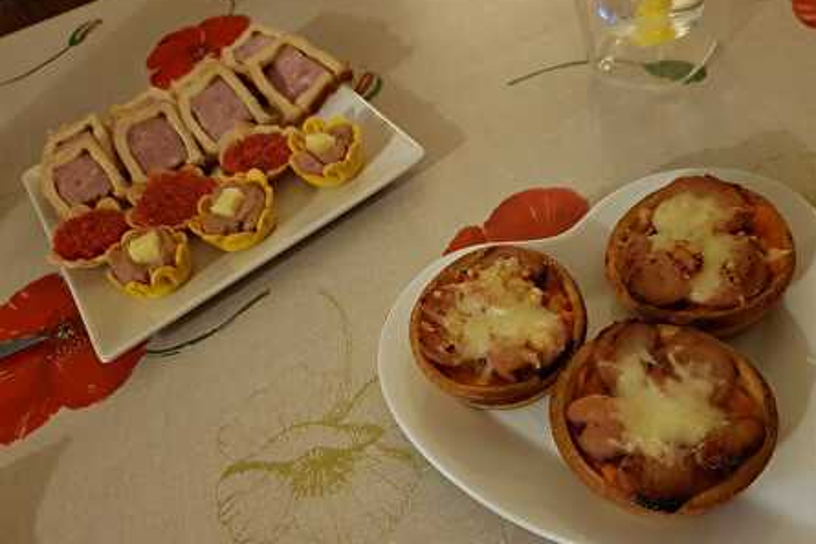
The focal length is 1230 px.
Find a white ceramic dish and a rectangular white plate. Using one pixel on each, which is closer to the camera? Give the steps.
White ceramic dish: pixel (598, 524), depth: about 51.7 cm
Rectangular white plate: pixel (217, 266), depth: about 66.9 cm
Depths: 51.7 < 66.9
Closer to the camera: white ceramic dish
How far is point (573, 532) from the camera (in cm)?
51.4
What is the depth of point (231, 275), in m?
0.653
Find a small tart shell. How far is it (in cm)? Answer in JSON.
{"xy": [607, 478], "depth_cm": 50.5}
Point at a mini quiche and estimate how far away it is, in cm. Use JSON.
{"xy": [662, 418], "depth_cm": 50.8}
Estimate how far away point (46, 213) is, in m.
0.723
